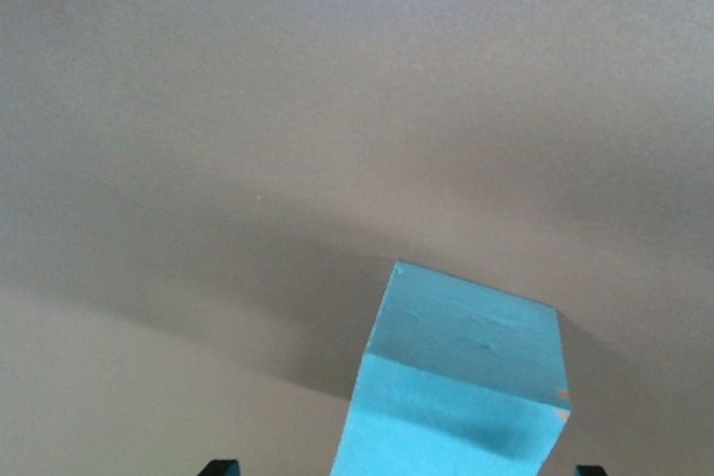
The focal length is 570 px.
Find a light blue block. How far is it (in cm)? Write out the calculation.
Pixel: (459, 408)
Endpoints: (359, 374), (559, 431)
Span in the image = √((559 - 359)² + (431 - 374)²) = 208 px
True span ≈ 6.0 cm
Depth = focal length × true span / span in the image = 570 × 6.0 / 208 = 16.4 cm
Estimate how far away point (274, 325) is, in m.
0.224
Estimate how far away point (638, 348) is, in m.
0.216
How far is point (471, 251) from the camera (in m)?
0.203
